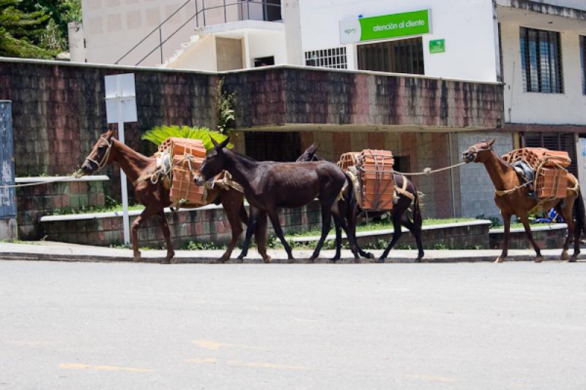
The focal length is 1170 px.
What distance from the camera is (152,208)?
20469mm

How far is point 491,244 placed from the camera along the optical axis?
3291cm

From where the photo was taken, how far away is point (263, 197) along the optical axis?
66.5ft

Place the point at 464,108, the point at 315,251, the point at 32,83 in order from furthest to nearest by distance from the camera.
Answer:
the point at 464,108, the point at 32,83, the point at 315,251

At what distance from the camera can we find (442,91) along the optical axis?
34281 millimetres

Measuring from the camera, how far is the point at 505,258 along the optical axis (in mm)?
21672

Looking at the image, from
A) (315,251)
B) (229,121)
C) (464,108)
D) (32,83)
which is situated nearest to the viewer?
(315,251)

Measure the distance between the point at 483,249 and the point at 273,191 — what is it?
11.9m

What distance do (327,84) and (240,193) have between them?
994cm

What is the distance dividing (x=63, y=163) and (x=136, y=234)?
18.6 feet

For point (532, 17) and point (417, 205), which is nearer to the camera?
point (417, 205)

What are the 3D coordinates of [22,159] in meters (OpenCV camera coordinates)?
(-5.61, -0.73, 24.34)

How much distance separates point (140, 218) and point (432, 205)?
18178mm

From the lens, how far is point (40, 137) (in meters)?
24.9

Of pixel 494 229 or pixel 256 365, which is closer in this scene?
pixel 256 365

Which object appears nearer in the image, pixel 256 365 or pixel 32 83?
pixel 256 365

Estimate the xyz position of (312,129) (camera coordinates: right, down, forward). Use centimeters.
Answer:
(54, -183, 3291)

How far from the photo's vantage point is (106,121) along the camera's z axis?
86.3 feet

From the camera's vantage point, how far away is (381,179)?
2159 centimetres

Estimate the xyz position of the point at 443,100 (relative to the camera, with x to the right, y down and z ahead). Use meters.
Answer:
(4.40, -2.76, 34.31)

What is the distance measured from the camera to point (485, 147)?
21.4m

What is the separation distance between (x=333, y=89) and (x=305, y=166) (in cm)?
996

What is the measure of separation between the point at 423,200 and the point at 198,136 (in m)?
12.8
